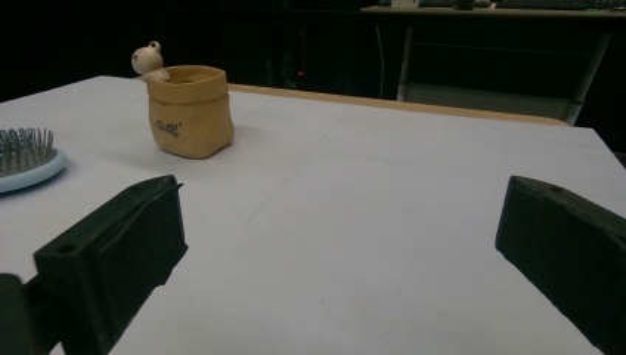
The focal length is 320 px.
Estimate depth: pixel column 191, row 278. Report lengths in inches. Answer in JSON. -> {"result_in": 7.6}
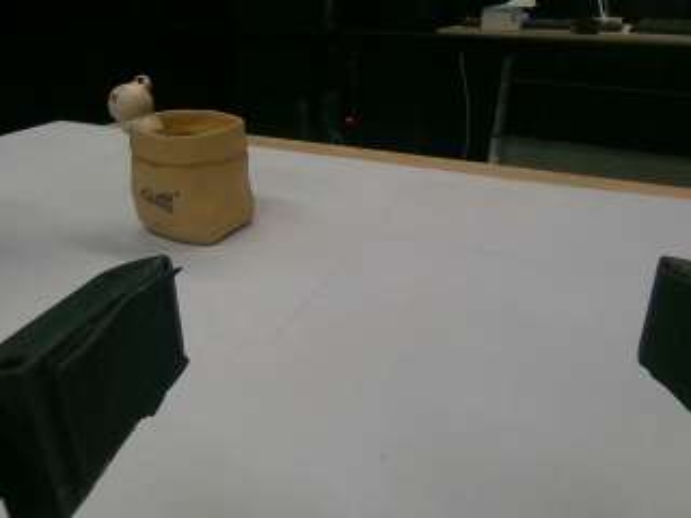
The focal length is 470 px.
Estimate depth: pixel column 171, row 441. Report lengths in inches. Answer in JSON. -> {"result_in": 7.5}
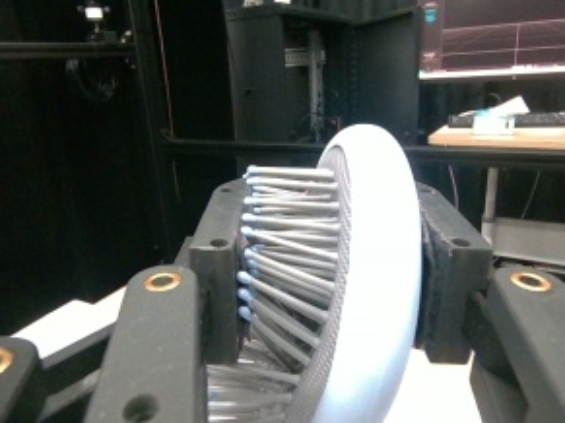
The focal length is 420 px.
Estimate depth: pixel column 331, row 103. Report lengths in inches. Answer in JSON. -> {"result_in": 77.3}
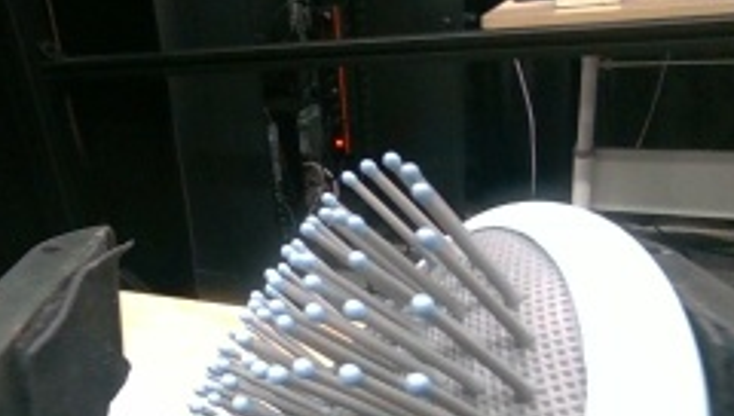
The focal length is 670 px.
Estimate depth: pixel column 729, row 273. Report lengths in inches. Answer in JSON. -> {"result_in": 75.5}
